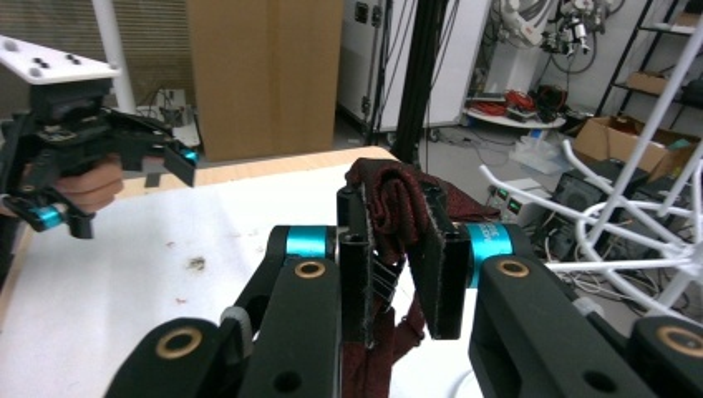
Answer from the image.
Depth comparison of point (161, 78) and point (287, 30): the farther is point (161, 78).
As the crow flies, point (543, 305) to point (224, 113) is 2.09 metres.
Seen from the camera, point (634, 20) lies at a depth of 2.71 metres.
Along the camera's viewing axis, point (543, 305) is 0.06 metres out.
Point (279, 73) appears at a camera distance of 1.94 metres.
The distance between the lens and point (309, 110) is 2.10 metres.
